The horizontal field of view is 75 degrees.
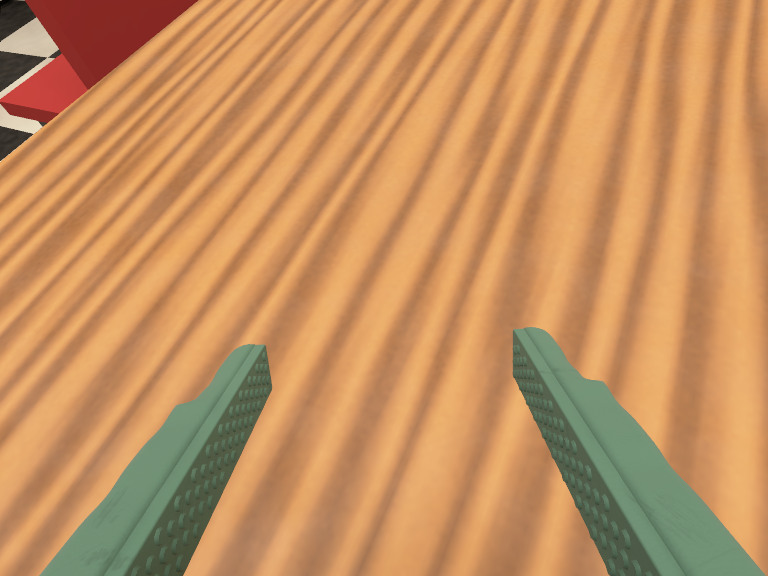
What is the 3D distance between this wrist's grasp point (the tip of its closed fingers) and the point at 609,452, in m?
0.081

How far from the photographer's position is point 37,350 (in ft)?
1.298

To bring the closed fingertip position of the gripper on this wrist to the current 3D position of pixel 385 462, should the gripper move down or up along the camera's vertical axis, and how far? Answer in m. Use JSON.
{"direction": "down", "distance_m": 0.081}

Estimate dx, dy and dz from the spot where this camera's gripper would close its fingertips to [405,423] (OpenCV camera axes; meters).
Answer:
(0.011, 0.061, 0.144)

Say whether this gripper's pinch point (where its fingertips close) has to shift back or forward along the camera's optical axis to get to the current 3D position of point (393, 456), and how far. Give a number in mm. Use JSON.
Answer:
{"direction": "forward", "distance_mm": 133}

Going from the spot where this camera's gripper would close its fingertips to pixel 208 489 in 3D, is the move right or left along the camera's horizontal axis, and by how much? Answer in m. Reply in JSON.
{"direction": "left", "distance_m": 0.041}

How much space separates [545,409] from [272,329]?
10.75 inches

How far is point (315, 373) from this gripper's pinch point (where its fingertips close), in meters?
0.186

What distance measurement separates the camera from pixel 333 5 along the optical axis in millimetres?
668

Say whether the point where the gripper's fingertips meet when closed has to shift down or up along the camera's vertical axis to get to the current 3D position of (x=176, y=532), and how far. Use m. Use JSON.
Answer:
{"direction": "down", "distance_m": 0.024}

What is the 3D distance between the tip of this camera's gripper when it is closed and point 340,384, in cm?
17.5

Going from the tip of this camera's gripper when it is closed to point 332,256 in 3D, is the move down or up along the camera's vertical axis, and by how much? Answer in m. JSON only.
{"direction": "up", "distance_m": 0.049}

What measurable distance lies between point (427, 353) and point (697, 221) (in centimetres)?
22.2

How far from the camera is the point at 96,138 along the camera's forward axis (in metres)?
0.568

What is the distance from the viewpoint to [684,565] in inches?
2.83

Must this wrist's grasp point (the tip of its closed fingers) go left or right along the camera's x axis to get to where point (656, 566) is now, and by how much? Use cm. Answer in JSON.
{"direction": "right", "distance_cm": 3.8}

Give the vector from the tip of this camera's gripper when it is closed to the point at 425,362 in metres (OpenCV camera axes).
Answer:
(0.026, 0.026, 0.167)

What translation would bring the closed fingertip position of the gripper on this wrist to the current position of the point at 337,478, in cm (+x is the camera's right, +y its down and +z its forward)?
(-3.0, 9.0, 13.1)

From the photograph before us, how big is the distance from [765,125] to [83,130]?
2.257 ft

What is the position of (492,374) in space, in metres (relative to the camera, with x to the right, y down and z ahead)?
(0.070, 0.056, 0.321)
